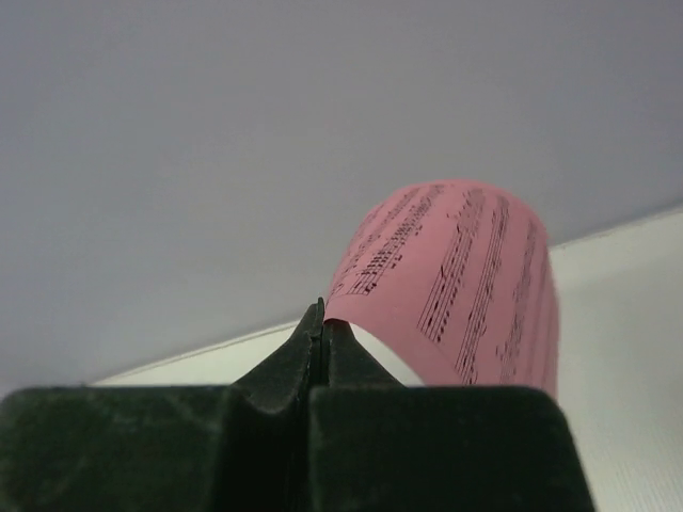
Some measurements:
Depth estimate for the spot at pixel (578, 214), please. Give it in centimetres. 47.5 centimetres
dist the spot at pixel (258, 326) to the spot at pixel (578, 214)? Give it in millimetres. 470 millimetres
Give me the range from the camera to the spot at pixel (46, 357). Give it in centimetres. 72.9 centimetres
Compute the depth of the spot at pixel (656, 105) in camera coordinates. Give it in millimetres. 367 millimetres
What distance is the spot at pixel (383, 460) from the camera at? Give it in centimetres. 3.0 centimetres
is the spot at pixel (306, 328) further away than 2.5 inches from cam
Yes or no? yes
